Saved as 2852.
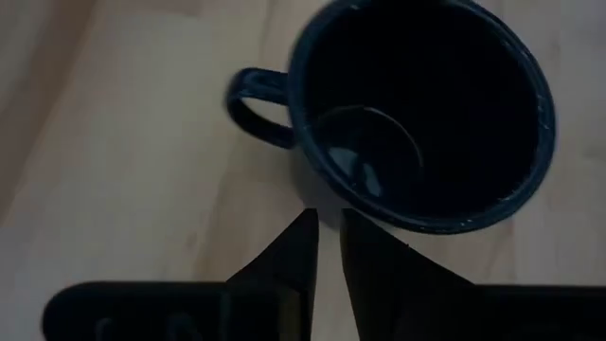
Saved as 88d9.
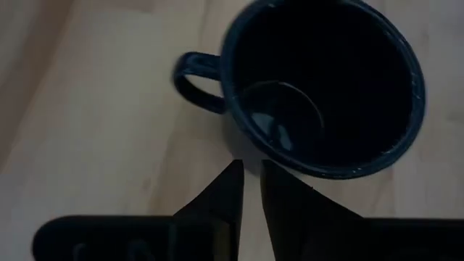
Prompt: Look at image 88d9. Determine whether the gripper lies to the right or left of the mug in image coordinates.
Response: left

